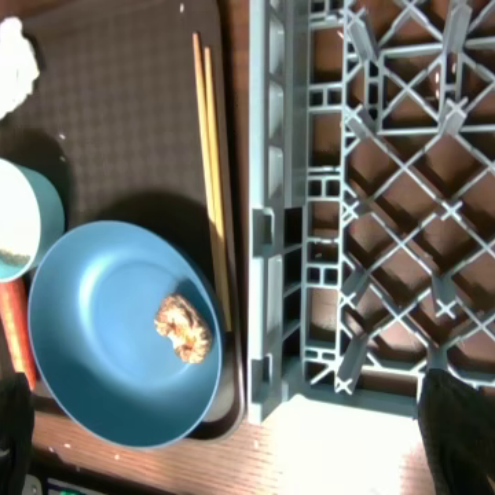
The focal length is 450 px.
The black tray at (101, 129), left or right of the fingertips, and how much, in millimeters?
124 mm to the left
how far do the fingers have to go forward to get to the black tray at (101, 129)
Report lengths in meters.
0.357 m
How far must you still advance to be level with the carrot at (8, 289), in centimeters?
32.7 cm
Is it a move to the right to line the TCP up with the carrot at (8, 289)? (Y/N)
N
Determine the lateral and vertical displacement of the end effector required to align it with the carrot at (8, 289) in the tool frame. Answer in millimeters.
231 mm to the left / 162 mm down
